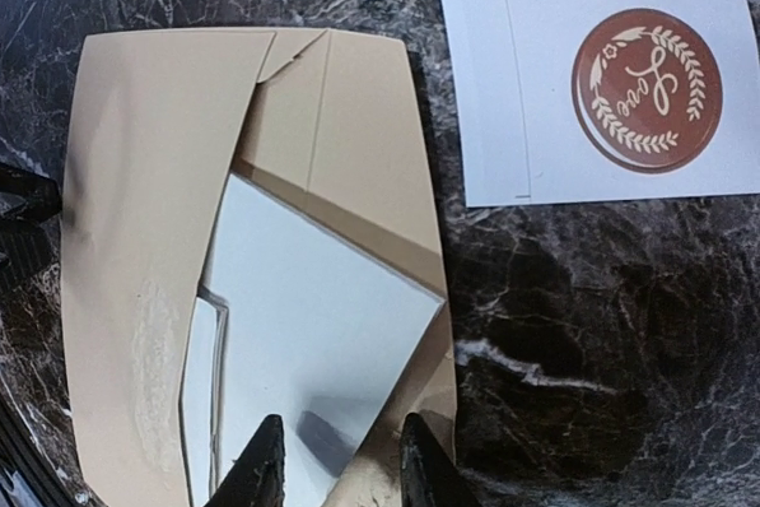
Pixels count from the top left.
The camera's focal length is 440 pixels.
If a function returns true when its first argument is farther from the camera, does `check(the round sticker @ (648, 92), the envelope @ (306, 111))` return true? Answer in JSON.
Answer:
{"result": "no"}
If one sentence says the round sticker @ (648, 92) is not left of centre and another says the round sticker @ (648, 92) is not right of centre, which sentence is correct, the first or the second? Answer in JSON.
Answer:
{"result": "the first"}
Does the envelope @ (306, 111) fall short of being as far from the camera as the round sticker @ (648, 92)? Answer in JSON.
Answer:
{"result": "no"}
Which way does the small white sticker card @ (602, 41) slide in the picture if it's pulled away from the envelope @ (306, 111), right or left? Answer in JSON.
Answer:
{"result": "right"}
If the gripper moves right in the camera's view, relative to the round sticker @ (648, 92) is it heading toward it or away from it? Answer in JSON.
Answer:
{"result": "toward it"}
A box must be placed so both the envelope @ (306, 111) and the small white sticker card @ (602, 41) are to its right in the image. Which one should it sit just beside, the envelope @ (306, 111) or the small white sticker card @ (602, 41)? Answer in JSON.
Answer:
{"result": "the envelope"}
